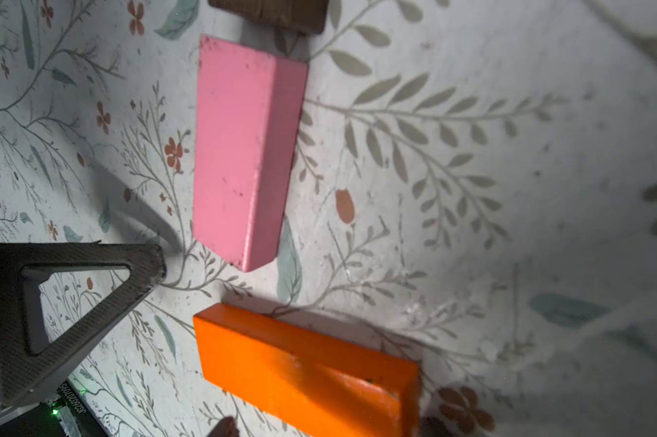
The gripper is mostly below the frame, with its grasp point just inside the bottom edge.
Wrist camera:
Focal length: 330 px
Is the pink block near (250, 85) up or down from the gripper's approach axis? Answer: up
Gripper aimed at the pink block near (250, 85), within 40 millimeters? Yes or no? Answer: no
